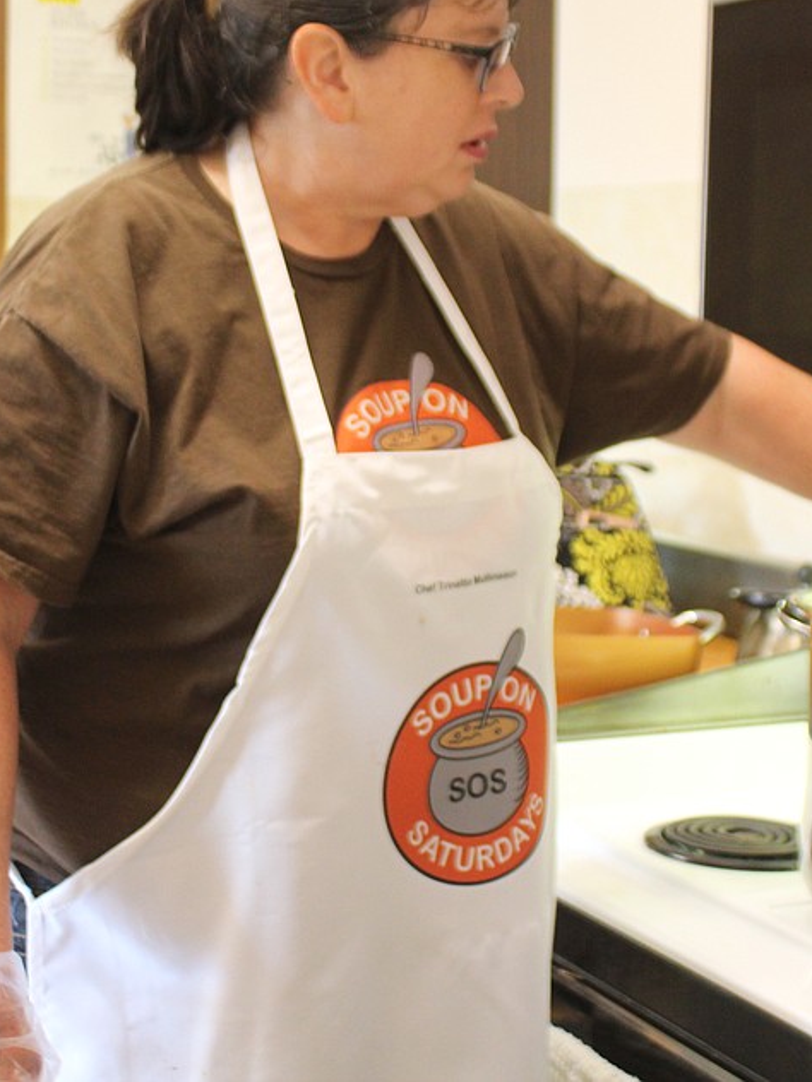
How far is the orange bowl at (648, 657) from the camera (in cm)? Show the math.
Edge pixels: (553, 628), (722, 628)
True size ≈ 17.8 cm
Apparent size = 722 - 553 = 169 px
Focal length ≈ 1930 px
Depth = focal length · true size / apparent size = 1930 · 17.8 / 169 = 203.3 cm
